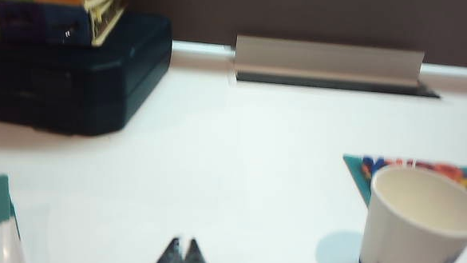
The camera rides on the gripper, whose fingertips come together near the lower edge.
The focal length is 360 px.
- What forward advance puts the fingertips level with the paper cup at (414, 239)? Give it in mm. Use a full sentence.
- Only counting the approach direction, the paper cup at (414, 239) is forward of the fingertip plane by 102 mm.
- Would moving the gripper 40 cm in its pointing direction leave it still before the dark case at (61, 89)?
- nope
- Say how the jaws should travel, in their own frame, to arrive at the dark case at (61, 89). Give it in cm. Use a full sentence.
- Shift 17 cm to the left, 10 cm down and 30 cm forward.
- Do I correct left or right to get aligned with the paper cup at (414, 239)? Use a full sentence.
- In this image, the paper cup at (414, 239) sits on the gripper's right.
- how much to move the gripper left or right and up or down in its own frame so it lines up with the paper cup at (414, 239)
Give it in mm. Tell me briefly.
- It's 136 mm to the right and 110 mm down.
